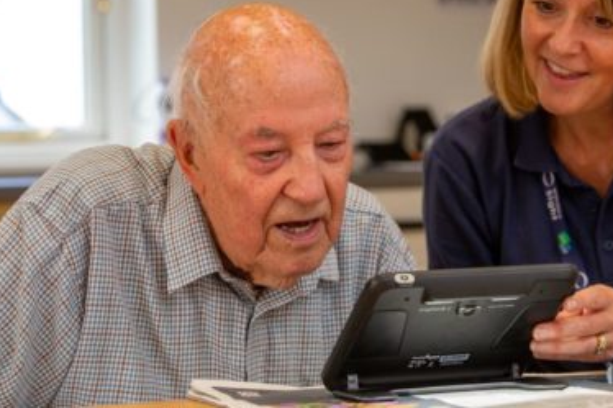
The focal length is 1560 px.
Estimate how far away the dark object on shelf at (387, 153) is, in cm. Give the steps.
Edges: (357, 148), (404, 148)
Actual span ~ 15.4 cm
Apparent span = 404 - 357 = 47 px
Depth = focal length * actual span / apparent span = 1560 * 15.4 / 47 = 511.1 cm
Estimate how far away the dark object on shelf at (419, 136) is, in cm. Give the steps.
Edges: (416, 106), (416, 160)
Actual span ~ 18.1 cm
Apparent span = 160 - 106 = 54 px
Depth = focal length * actual span / apparent span = 1560 * 18.1 / 54 = 522.9 cm
